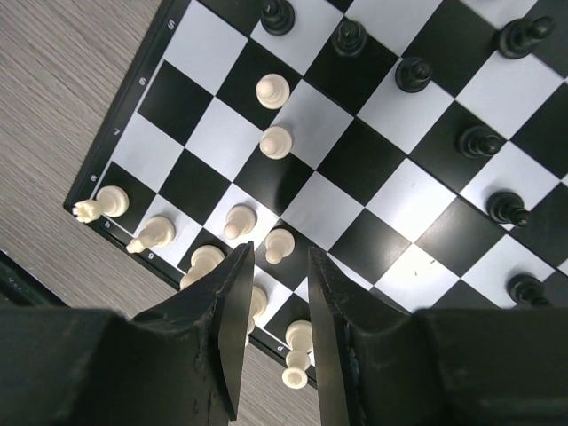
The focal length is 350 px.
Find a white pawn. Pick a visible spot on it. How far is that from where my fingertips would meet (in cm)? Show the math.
Where the fingertips would meet: pixel (278, 254), depth ~ 14.9 cm
White pawn: pixel (277, 244), depth ~ 17.6 cm
Forward = object depth - fingertip depth = 17.6 - 14.9 = 2.7 cm
Right of the fingertips ~ -0.1 cm
Down from the fingertips ~ -0.2 cm
Straight-line distance = sqrt(forward**2 + right**2 + down**2) = sqrt(2.7**2 + (-0.1)**2 + (-0.2)**2) = 2.7 cm
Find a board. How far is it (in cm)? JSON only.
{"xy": [404, 190], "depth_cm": 17.0}
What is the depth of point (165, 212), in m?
0.194
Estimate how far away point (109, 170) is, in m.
0.193
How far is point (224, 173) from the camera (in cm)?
18.3
